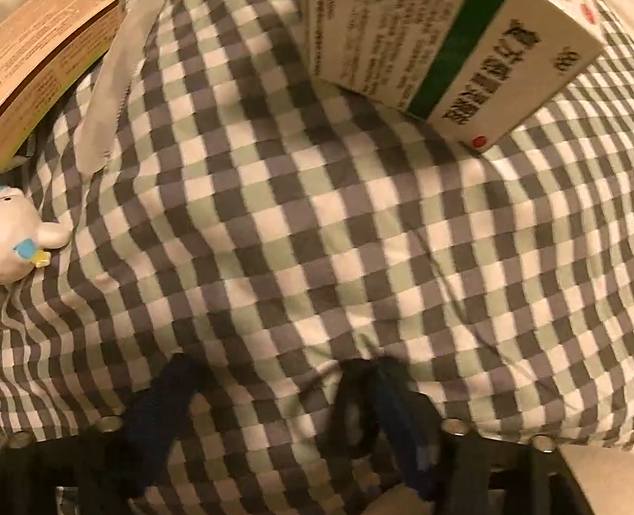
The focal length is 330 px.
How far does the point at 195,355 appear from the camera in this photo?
0.09m

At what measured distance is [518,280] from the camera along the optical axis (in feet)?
0.29

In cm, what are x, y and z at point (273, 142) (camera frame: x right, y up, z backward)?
(-1.2, 3.5, -9.3)

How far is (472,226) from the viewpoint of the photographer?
0.09m

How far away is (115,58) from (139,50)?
0.01 meters

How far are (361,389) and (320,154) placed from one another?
2.67 inches

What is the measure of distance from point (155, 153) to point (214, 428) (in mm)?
92

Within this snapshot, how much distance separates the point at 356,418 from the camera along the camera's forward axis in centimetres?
8.5

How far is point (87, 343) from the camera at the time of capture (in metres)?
0.09

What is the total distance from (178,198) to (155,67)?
5.8 centimetres

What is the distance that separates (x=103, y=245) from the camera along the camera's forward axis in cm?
9.3

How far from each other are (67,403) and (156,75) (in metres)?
0.13

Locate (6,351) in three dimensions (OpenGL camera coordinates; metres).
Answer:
(-0.140, -0.042, -0.094)

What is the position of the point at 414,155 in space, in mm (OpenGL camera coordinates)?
(30, 31, -93)

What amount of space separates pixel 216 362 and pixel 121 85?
0.357 ft

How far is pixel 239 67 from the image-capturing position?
98 mm

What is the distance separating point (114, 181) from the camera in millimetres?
94

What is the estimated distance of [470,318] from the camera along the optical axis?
8.7 centimetres
